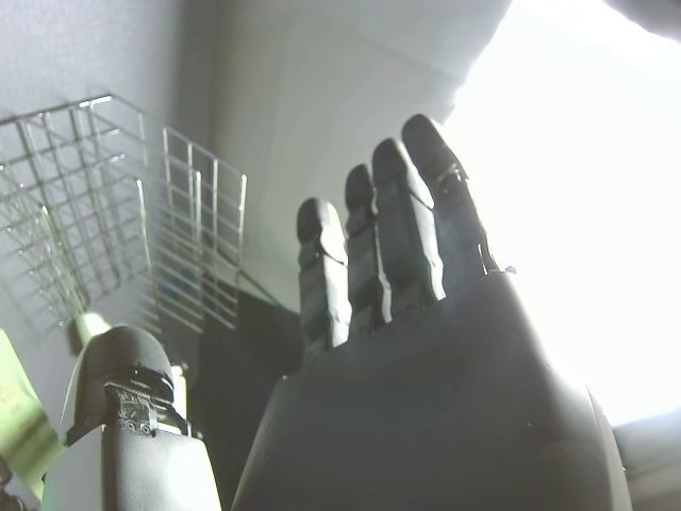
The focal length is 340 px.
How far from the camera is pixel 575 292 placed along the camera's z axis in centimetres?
44.6

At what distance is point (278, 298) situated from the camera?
554mm

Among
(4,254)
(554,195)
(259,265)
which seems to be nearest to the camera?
(4,254)

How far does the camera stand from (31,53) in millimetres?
221

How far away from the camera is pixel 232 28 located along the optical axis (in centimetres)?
34.7

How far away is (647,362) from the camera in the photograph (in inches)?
20.08

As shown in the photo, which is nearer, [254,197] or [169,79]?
[169,79]

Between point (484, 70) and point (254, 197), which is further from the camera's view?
point (254, 197)

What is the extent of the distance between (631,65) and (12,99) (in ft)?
1.58

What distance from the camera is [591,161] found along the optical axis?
346 mm

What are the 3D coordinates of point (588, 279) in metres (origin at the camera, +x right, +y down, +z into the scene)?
(0.286, 0.018, 0.431)

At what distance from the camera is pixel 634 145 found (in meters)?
0.33

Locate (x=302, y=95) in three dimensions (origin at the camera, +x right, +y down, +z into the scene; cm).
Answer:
(-6.2, -18.1, 36.9)

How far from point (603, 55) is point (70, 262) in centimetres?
52.0

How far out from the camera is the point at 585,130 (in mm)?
330

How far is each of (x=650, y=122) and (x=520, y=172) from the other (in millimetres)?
118

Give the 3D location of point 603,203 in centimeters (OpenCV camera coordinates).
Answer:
(26.1, -6.6, 36.9)

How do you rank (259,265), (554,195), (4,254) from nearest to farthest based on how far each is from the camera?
1. (4,254)
2. (554,195)
3. (259,265)

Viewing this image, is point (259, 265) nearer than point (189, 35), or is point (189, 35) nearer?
point (189, 35)

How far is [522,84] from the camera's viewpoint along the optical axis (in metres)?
0.32

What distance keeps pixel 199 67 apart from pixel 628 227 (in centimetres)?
48.7

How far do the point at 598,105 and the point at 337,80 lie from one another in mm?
250
